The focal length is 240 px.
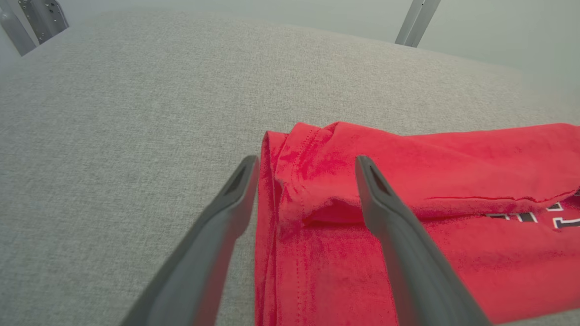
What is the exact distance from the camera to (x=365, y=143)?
0.173 meters

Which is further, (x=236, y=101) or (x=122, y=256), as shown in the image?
(x=236, y=101)

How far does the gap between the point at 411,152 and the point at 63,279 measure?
0.755 feet

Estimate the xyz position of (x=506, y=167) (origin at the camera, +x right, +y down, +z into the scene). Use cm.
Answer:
(18.1, 0.5, 19.0)

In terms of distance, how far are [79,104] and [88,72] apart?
2.03 inches

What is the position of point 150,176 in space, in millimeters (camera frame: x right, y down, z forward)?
(-95, 9, 168)

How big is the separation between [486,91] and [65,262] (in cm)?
44.9

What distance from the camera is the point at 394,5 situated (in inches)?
24.13

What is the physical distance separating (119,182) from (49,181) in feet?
0.148

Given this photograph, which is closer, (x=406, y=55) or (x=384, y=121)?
(x=384, y=121)

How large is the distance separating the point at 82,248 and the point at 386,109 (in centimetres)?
26.2

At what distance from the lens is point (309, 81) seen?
0.257 m

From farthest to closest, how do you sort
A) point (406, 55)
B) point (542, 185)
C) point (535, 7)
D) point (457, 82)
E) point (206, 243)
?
point (535, 7), point (406, 55), point (457, 82), point (542, 185), point (206, 243)

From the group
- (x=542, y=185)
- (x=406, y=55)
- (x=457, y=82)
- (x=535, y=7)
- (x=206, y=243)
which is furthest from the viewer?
(x=535, y=7)

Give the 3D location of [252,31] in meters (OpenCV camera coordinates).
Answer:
(-0.052, -0.184, 0.329)

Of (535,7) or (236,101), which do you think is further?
(535,7)

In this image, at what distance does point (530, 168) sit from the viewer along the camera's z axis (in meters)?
0.194

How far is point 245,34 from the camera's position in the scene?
318mm

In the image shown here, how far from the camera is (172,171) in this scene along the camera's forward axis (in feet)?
0.565

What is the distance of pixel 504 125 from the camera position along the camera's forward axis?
0.254 meters

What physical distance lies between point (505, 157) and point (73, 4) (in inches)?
38.56

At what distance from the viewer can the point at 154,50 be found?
267 millimetres

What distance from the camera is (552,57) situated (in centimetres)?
67.5
